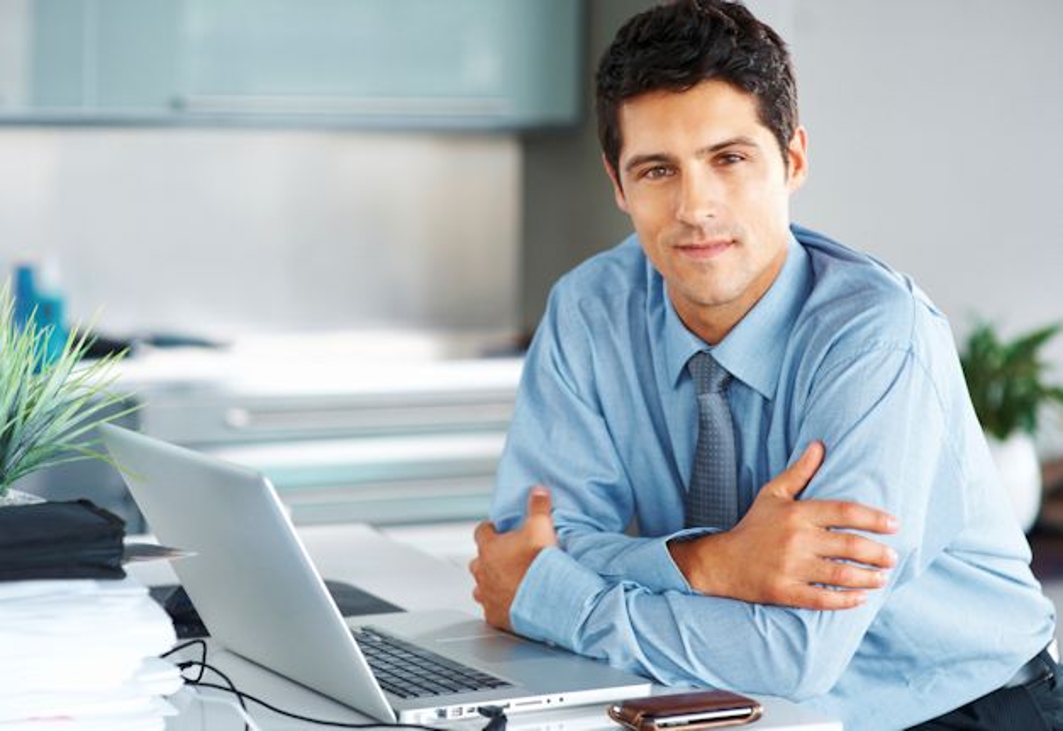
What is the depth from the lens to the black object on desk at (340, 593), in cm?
236.0
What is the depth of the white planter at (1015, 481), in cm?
413.7
